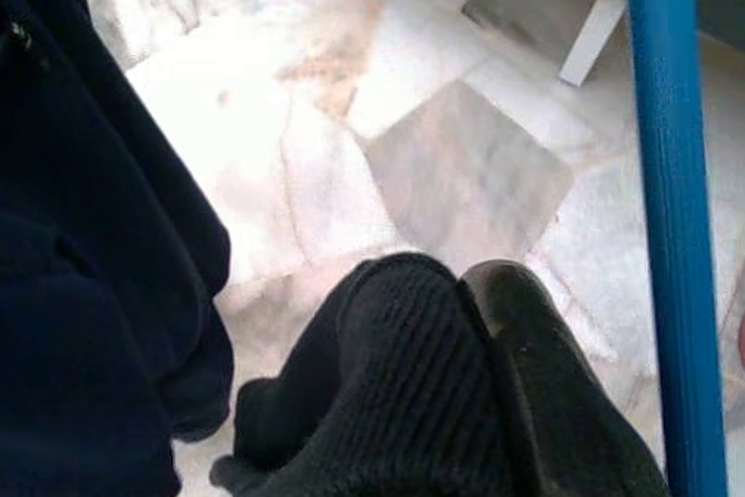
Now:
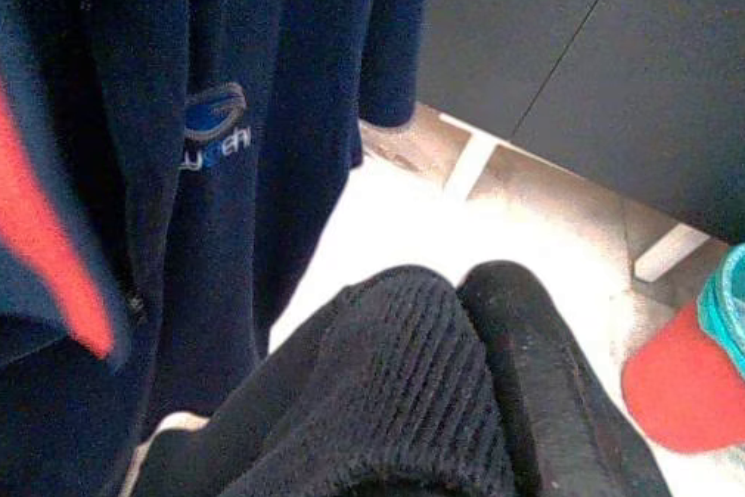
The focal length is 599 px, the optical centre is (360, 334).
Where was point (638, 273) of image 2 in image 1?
out of view
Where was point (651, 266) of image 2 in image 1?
out of view
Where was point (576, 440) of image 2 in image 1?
on the gripper
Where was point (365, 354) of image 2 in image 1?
on the gripper
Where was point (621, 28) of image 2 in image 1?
out of view
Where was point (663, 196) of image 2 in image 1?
out of view
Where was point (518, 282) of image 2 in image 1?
on the gripper
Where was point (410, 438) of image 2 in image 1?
on the gripper
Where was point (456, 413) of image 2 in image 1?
on the gripper
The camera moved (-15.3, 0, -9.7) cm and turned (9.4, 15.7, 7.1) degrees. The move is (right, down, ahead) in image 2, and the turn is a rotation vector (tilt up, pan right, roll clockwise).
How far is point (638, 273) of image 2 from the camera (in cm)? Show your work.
In image 1: out of view, so can't triangulate
Estimated depth ≈ 105.9 cm
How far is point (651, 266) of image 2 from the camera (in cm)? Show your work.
In image 1: out of view, so can't triangulate
Estimated depth ≈ 103.0 cm
